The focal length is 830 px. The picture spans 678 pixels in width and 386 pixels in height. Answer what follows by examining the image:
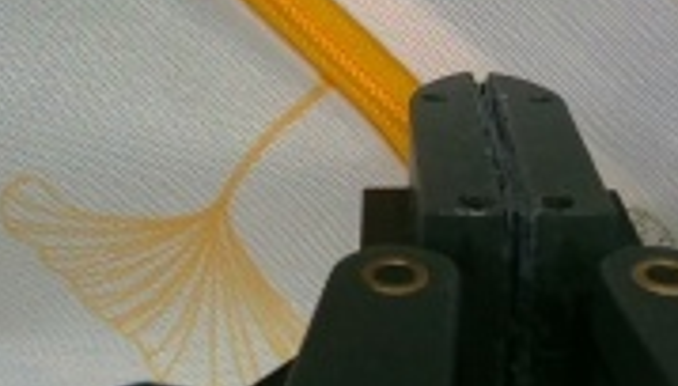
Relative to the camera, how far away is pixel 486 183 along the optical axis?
77 mm

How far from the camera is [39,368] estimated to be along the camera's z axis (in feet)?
0.470

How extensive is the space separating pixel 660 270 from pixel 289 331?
70 millimetres

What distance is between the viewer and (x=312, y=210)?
12.3 cm

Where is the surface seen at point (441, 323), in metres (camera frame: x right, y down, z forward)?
(0.008, 0.010, 0.063)

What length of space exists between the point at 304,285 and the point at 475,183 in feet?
0.173

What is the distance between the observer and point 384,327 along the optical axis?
2.46 inches

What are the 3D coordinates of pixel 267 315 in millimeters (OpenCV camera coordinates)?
(-10, 18, 128)

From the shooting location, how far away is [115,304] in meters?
0.140

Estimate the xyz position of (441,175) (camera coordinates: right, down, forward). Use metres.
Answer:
(0.010, -0.002, 0.079)

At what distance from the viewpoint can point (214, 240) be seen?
133mm

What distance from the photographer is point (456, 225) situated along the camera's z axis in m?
0.074

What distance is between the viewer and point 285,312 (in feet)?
0.414

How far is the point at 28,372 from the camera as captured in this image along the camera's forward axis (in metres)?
0.144
